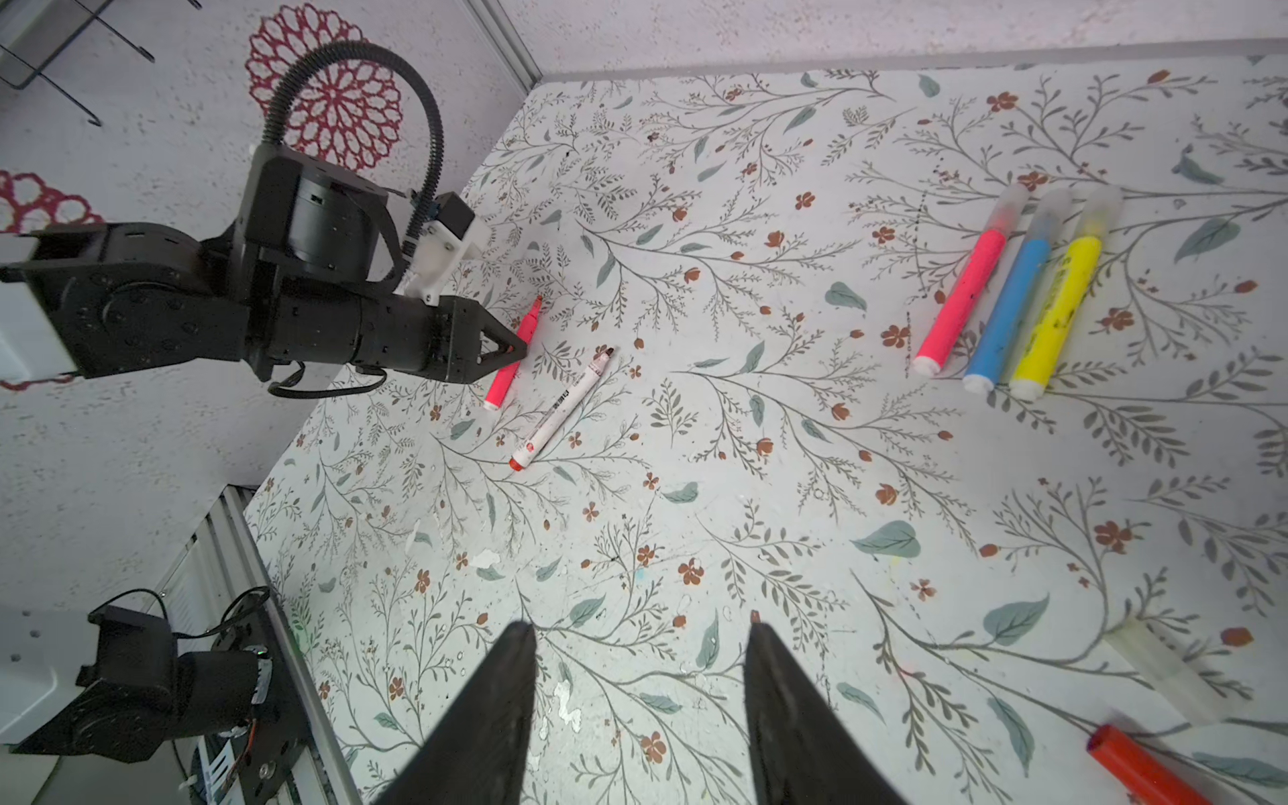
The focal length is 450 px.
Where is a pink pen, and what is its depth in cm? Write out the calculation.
Pixel: (936, 347)
Opposite edges: (922, 374), (1023, 185)
Size in the image = √((1023 − 922)² + (374 − 185)²) = 214 px
Real size ≈ 13.7 cm
Depth = focal length × real size / size in the image = 450 × 13.7 / 214 = 28.8 cm
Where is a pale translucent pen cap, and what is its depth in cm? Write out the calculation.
Pixel: (1102, 208)
Opposite edges: (1092, 236), (1110, 185)
Size in the image = √((1110 − 1092)² + (236 − 185)²) = 54 px
Real size ≈ 3.1 cm
Depth = focal length × real size / size in the image = 450 × 3.1 / 54 = 25.8 cm
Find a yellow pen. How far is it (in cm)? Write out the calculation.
Pixel: (1075, 272)
Opposite edges: (1022, 400), (1111, 186)
Size in the image = √((1111 − 1022)² + (400 − 186)²) = 232 px
Real size ≈ 13.9 cm
Depth = focal length × real size / size in the image = 450 × 13.9 / 232 = 27.0 cm
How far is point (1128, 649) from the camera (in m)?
0.20
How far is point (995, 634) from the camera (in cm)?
22.3
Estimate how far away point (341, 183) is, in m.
0.27
